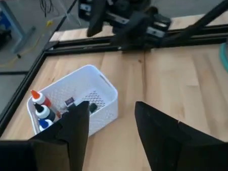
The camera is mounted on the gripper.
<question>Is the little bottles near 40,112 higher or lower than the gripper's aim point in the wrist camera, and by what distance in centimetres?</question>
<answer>12.4 cm down</answer>
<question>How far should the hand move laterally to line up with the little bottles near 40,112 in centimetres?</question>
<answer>13.3 cm left</answer>
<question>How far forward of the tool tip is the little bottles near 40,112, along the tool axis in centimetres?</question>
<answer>20.6 cm</answer>
